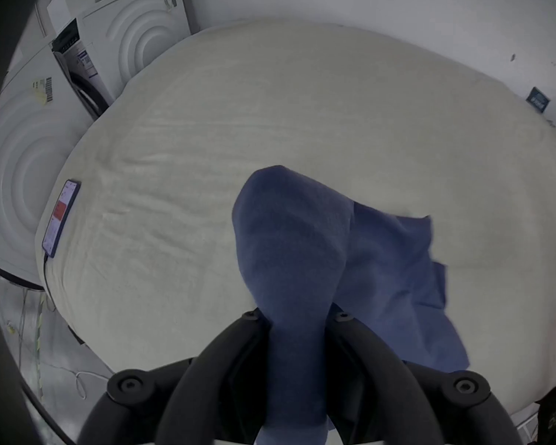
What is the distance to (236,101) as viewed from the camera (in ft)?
1.09

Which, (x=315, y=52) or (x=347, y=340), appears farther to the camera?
(x=315, y=52)

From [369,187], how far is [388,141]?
3.87 inches

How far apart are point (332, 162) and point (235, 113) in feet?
0.62

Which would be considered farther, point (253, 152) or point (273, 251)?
point (253, 152)

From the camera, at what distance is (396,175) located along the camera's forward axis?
0.806 feet

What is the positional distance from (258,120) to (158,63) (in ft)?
1.79

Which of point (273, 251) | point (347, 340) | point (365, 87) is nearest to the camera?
point (347, 340)

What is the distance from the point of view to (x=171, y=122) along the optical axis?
329mm

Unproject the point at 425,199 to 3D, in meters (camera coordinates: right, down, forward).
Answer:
(0.193, -0.029, 0.229)

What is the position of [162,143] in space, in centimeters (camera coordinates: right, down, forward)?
(-20.1, -13.2, 31.0)

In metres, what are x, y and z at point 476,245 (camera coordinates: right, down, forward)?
(0.264, 0.036, 0.195)

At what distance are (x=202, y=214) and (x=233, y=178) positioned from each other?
6.1 cm

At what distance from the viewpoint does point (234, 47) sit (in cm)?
45.6

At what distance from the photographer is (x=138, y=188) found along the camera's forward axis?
27.7cm

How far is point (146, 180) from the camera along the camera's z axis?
28.1cm

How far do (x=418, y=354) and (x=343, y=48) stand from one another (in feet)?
2.22

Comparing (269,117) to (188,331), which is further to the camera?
(269,117)

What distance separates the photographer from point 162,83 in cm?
41.0

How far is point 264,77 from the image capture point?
14.24 inches

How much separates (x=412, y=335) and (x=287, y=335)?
0.16m

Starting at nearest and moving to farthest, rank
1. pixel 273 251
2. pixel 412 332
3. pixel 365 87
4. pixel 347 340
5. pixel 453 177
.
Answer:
pixel 347 340 < pixel 273 251 < pixel 412 332 < pixel 453 177 < pixel 365 87

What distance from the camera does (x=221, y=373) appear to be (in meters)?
0.06
